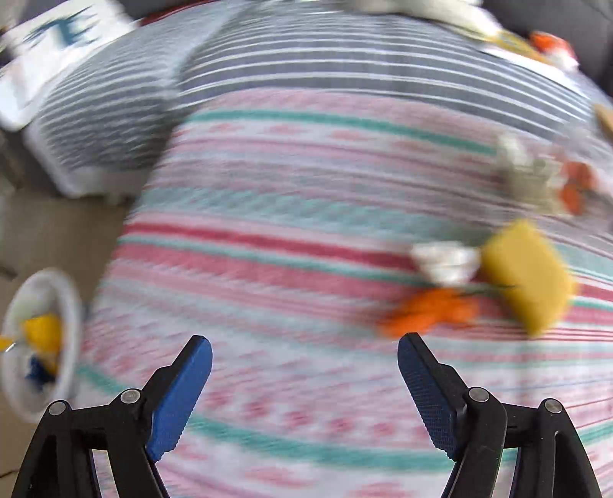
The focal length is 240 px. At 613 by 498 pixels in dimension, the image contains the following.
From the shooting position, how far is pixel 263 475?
0.438 feet

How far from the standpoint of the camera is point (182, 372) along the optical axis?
76 millimetres

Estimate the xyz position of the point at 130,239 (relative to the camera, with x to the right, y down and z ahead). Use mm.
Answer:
(-191, -15, 238)

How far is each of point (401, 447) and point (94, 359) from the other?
0.28m

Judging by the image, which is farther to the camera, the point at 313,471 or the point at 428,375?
the point at 313,471

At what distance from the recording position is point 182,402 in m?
0.07

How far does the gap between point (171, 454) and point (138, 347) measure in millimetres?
96

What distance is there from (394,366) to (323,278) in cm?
8.9

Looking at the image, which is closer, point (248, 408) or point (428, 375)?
point (428, 375)

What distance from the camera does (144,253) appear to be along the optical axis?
0.753 feet

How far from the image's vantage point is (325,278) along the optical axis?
0.21 meters

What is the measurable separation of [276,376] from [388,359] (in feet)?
0.28

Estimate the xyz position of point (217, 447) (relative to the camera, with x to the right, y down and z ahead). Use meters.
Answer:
(-0.064, 0.142, 0.144)

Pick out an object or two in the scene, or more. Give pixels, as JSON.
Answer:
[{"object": "white crumpled scrap", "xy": [446, 262]}, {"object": "orange scrap", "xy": [433, 308]}, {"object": "bin", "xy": [72, 306]}, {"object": "patterned blanket", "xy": [290, 238]}, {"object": "yellow sponge", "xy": [527, 274]}]

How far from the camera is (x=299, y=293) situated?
0.668 feet

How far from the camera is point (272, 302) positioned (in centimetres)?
20.1

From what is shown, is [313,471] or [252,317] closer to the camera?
[313,471]

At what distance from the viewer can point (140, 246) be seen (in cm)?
23.3
